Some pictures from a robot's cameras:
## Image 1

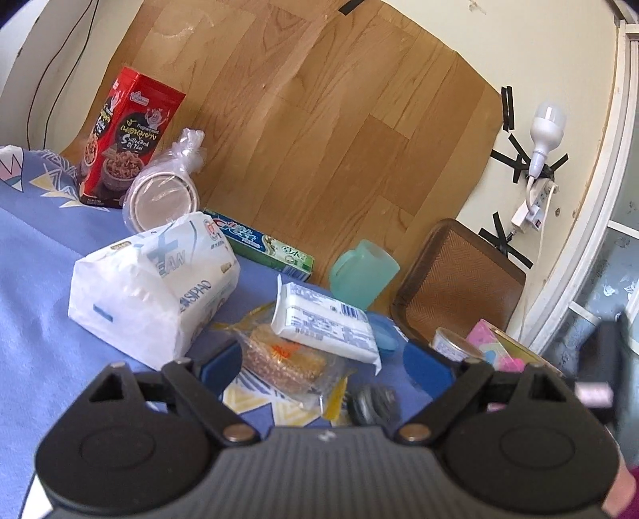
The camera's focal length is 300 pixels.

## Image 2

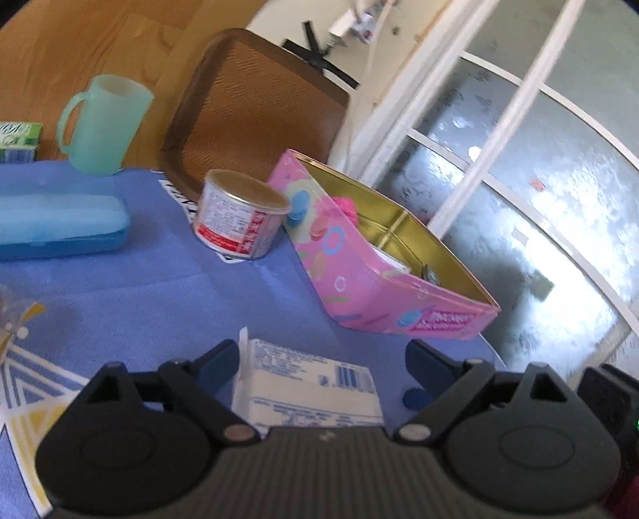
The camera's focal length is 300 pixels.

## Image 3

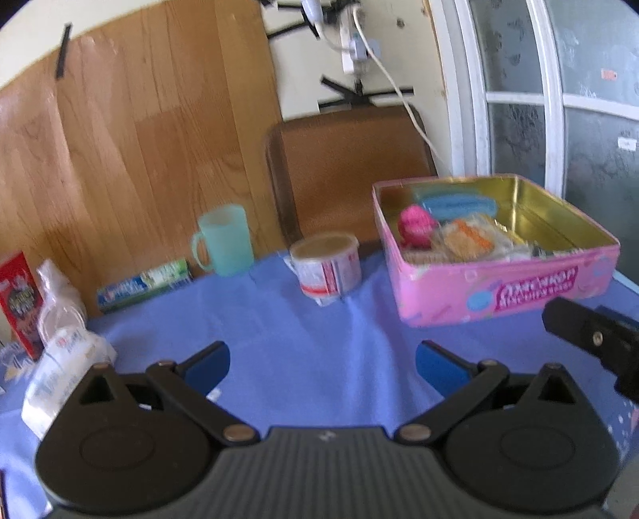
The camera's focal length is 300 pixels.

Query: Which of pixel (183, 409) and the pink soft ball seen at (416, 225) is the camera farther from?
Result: The pink soft ball seen at (416, 225) is deeper.
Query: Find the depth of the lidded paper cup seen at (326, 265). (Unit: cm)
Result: Roughly 33.1 cm.
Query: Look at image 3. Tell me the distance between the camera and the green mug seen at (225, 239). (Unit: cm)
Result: Somewhere near 43.5 cm.
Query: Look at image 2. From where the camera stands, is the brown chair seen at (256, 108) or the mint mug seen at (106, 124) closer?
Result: The mint mug is nearer.
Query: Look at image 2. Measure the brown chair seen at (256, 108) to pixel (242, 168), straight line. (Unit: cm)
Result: I'd say 10.2 cm.
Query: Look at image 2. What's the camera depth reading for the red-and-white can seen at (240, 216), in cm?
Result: Roughly 22.8 cm from the viewpoint.
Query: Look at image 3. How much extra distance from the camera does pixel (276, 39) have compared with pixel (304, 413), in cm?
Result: 19.1 cm.
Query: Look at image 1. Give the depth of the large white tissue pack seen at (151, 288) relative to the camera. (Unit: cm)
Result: Somewhere near 14.0 cm.
